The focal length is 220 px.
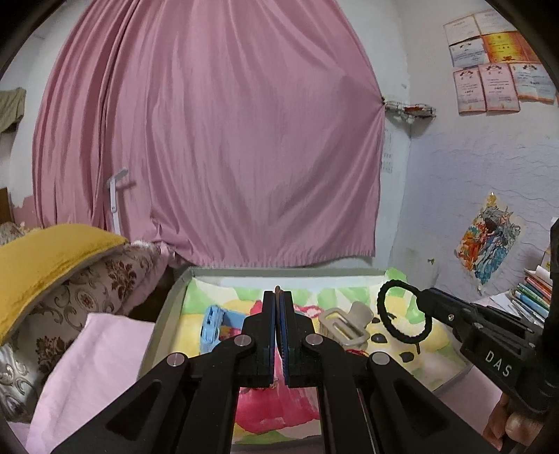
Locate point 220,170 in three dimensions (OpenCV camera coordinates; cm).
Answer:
(-28.2, -37.0, 102.4)

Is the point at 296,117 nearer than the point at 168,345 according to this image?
No

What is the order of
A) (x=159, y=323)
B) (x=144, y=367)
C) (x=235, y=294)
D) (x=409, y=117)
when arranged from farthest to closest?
(x=409, y=117)
(x=235, y=294)
(x=159, y=323)
(x=144, y=367)

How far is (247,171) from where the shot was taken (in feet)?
3.41

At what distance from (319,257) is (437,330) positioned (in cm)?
99.4

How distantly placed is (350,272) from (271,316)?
0.29 meters

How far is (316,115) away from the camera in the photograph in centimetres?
93.8

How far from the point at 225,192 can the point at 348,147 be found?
693mm

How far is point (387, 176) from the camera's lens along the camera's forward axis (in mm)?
1120

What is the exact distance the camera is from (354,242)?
1.22 m

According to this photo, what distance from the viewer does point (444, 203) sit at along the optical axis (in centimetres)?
84.8

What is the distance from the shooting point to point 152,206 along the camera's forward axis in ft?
3.37

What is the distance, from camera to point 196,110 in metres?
0.89

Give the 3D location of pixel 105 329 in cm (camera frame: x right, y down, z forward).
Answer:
(-20.5, 10.4, 18.2)

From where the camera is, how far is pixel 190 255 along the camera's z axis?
3.693 ft

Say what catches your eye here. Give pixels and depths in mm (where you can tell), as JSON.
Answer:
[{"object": "beige hair clip", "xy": [346, 324], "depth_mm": 214}, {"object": "yellow cushion", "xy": [39, 258]}, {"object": "floral pillow", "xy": [87, 296]}, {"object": "tray", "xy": [168, 314], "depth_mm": 205}, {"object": "pink curtain", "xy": [216, 140], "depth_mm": 964}]

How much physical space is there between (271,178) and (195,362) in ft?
3.48

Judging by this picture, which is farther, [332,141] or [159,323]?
[332,141]
